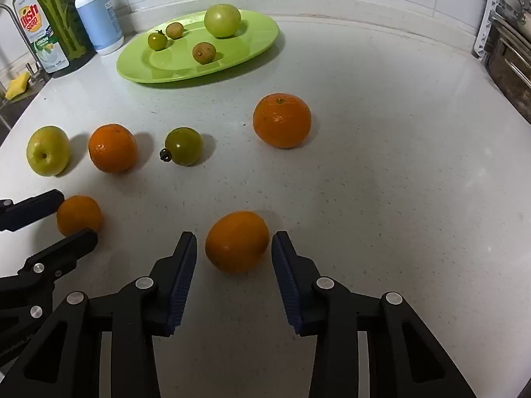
The distance between the lens and the orange seen at [281, 118] is 154 millimetres.
The orange seen at [281, 118] has a width of 40 millimetres.
Comparing the green apple seen at [47, 146] with the green plate, the object at greater depth is the green plate.
The 3D distance between the green plate seen at [138, 64] and the orange seen at [281, 118] comes to 217 millimetres.
